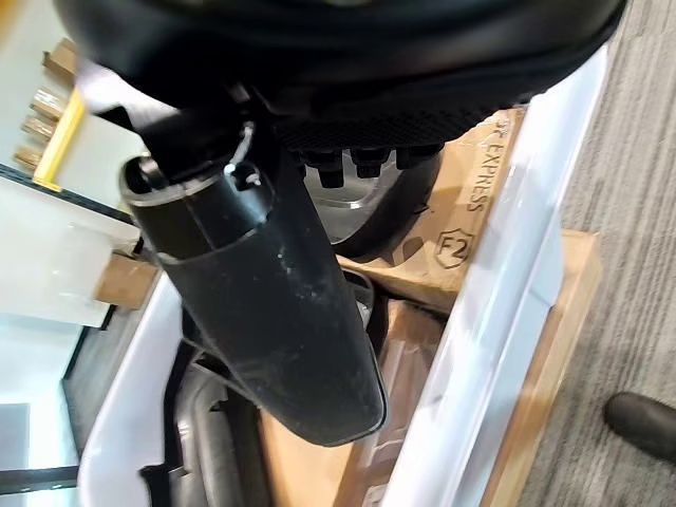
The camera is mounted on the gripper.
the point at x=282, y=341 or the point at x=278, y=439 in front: The point at x=282, y=341.
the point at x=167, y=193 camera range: 0.050 m.
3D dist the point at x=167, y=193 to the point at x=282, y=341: 0.033 m.
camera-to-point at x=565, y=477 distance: 0.454 m.
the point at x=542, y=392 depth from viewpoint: 0.364 m.
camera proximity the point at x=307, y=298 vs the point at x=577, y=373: The point at x=307, y=298.
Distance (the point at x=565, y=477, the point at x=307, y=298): 0.599 m.
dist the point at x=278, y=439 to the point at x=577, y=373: 0.464 m.
